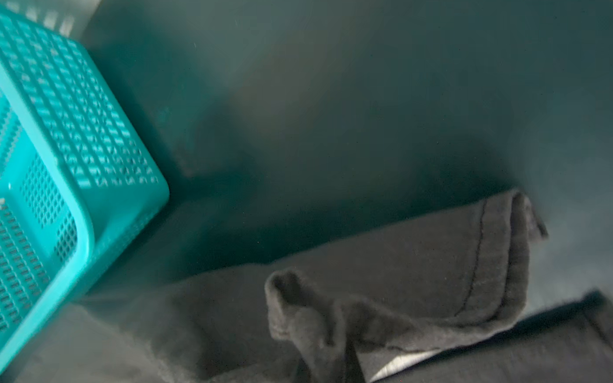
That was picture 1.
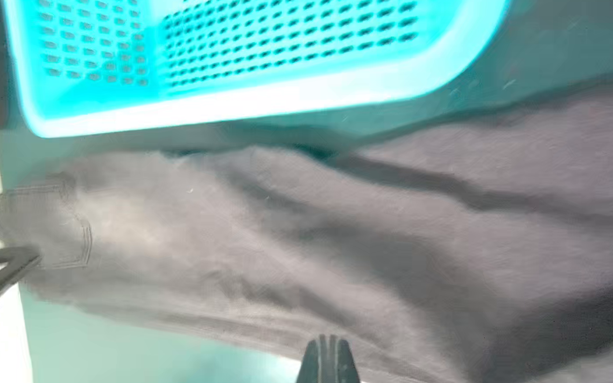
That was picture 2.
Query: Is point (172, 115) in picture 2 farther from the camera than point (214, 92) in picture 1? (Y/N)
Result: N
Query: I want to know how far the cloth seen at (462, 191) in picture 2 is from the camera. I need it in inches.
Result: about 7.6 in
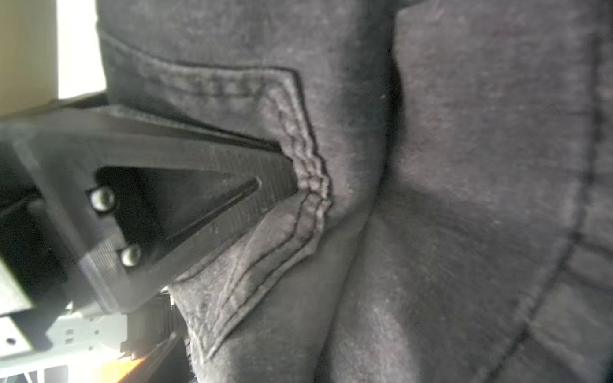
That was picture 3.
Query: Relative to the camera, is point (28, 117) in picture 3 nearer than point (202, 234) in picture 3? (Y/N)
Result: Y
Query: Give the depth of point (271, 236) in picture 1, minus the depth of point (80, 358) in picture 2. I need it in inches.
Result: -9.6 in
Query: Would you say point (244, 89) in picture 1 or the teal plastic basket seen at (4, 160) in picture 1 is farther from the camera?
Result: the teal plastic basket seen at (4, 160) in picture 1
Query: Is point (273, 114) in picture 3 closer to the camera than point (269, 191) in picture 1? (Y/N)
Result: Y
